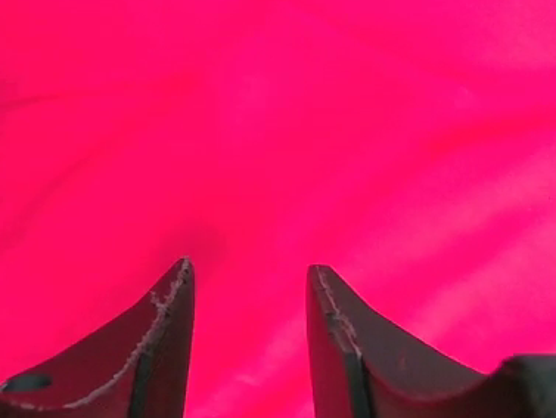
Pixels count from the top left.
Q: What distance separates the point at [22, 158] from the camera?
A: 7.3 in.
Q: What's the range from the camera to the point at [238, 164]?
A: 8.0 in.
Q: Report the depth value at the point at [347, 402].
A: 3.3 in.
Q: I want to know how far the point at [522, 278] is from the camera.
A: 9.6 in.
Q: nearer the camera? the point at [549, 105] or the point at [89, 95]
A: The point at [89, 95].
Q: For this image, determine the depth of the point at [252, 42].
A: 8.0 in.
